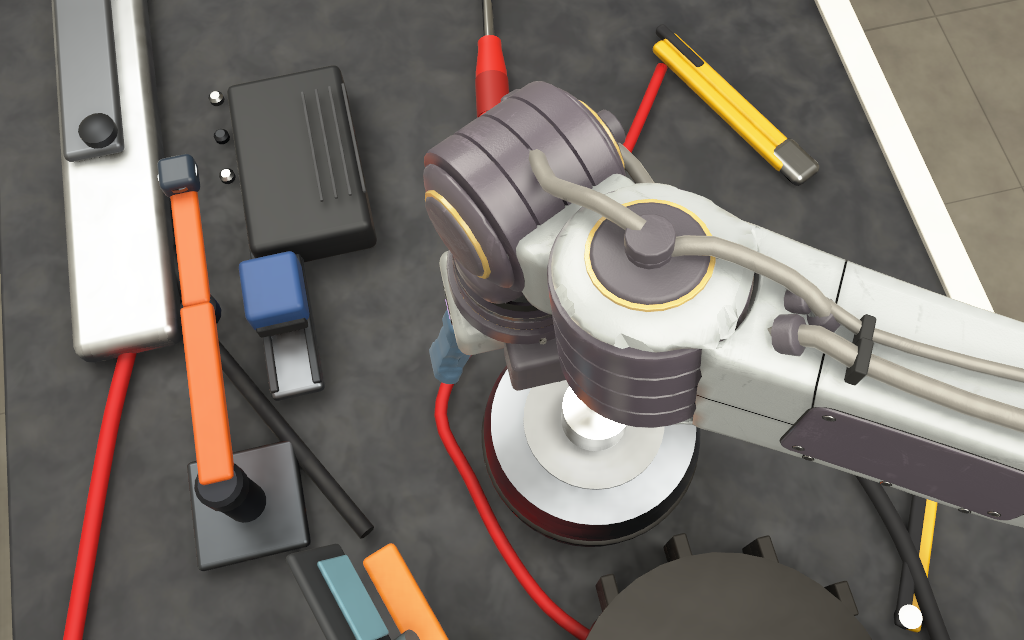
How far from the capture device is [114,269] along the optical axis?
0.908 m

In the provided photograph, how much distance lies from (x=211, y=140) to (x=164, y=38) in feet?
0.497

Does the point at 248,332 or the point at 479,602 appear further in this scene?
the point at 248,332

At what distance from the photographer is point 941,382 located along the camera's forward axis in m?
0.274

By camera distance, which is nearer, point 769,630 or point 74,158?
point 769,630

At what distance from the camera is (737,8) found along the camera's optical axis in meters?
1.058

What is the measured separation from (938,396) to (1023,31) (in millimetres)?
2173

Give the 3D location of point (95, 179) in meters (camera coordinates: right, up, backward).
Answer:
(-0.421, 0.142, -0.946)

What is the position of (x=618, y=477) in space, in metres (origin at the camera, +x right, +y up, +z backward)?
(0.088, -0.131, -0.777)

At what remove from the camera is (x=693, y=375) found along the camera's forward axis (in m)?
0.298

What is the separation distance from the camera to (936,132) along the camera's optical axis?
1983mm

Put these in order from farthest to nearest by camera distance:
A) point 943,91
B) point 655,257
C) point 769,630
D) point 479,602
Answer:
point 943,91
point 479,602
point 769,630
point 655,257

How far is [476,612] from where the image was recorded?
0.818 m

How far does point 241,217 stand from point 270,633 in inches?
16.30

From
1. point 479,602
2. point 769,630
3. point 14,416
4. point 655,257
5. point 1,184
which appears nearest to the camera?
point 655,257

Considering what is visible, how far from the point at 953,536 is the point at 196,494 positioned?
65.7 cm

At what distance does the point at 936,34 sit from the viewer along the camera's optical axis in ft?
6.817

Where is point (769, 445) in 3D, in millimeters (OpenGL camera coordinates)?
(90, -44, -326)

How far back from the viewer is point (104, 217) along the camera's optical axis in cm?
92.9

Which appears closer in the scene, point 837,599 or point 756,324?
point 756,324

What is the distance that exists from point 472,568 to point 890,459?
581 mm

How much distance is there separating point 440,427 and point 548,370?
0.459 m

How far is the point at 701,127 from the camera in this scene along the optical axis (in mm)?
1000
